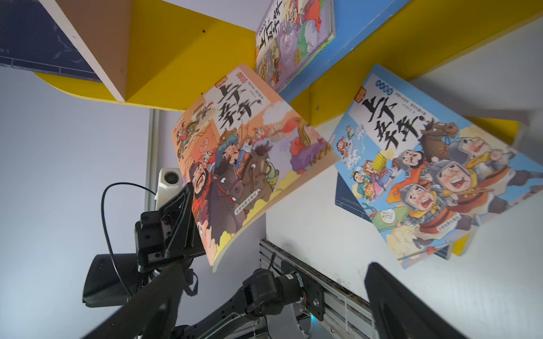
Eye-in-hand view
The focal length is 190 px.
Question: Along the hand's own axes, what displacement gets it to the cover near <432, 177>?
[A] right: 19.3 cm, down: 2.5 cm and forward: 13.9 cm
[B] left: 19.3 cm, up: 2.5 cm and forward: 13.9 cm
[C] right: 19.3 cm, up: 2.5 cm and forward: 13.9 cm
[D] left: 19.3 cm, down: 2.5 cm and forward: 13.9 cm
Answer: [A]

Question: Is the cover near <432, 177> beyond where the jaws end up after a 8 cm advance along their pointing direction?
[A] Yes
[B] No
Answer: [A]

